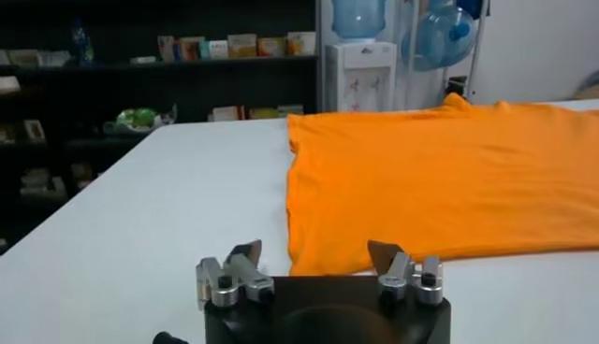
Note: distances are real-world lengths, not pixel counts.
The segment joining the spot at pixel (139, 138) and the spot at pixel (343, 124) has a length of 4.6 ft.
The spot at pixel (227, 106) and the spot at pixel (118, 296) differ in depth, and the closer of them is the spot at pixel (118, 296).
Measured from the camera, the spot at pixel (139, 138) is 5.3 ft away.
